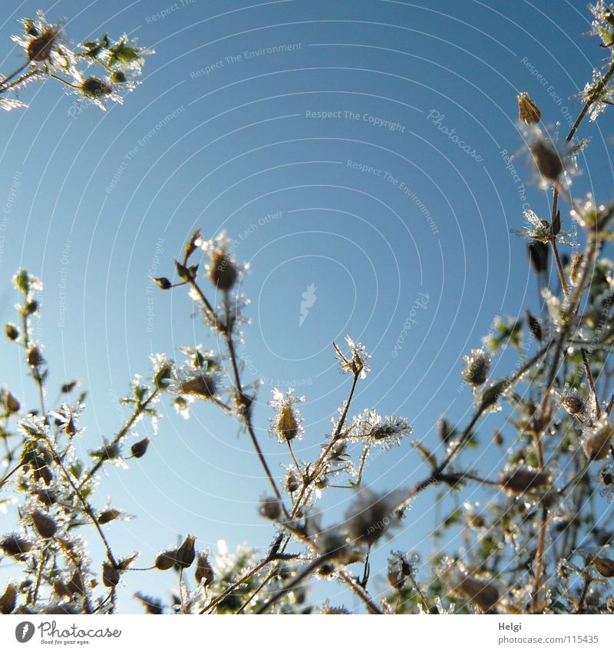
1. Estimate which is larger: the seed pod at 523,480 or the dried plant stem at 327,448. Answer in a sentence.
I think the dried plant stem.
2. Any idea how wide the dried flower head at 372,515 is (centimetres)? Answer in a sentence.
My estimate is 1.0 cm.
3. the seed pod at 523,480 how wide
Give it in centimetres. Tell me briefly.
0.6 cm, roughly.
